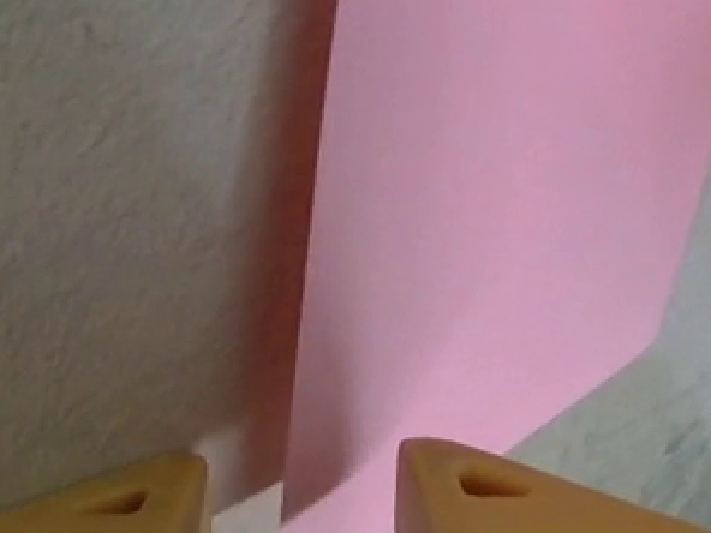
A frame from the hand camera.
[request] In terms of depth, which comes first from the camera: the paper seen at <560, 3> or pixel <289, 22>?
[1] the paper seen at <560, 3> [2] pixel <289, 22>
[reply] [2] pixel <289, 22>
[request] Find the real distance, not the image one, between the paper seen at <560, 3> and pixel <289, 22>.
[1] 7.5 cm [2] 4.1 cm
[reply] [2] 4.1 cm
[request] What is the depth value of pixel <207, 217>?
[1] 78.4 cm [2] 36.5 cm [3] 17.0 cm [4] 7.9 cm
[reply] [4] 7.9 cm
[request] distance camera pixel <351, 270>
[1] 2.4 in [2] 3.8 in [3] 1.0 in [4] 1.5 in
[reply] [2] 3.8 in
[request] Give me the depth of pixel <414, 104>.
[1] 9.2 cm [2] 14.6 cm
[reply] [1] 9.2 cm
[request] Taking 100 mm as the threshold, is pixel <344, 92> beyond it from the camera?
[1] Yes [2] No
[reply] [2] No
